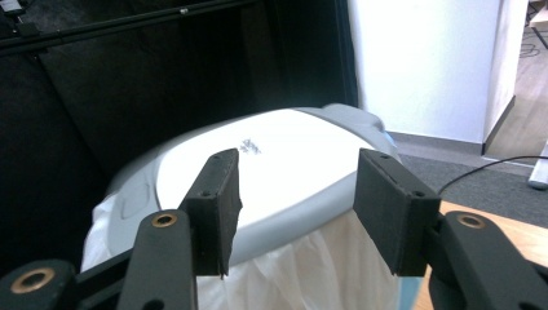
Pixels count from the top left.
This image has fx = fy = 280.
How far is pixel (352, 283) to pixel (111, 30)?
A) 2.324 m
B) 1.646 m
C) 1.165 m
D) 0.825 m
C
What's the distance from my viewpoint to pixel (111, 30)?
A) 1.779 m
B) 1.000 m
B
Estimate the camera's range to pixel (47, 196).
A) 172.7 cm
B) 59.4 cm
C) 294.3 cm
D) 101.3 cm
D
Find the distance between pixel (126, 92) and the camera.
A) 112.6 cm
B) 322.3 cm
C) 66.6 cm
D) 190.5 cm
A
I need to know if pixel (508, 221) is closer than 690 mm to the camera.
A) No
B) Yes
B
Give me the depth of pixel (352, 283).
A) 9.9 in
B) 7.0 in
B
